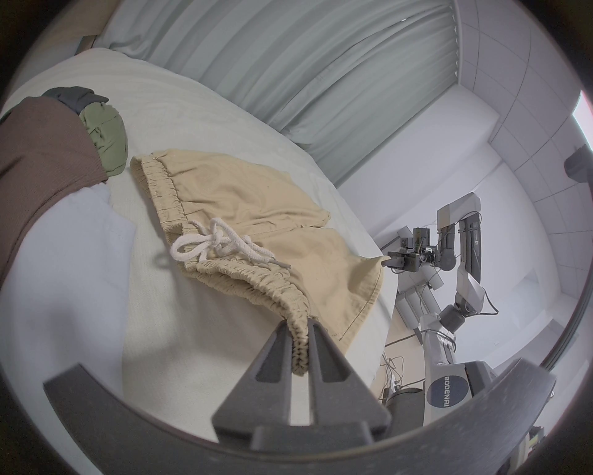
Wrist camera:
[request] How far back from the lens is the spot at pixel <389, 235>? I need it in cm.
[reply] 224.5
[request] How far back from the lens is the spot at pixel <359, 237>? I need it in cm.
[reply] 77.7
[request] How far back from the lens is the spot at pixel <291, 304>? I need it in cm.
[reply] 8.7
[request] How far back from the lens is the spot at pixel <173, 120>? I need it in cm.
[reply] 25.3
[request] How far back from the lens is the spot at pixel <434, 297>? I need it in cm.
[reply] 176.6
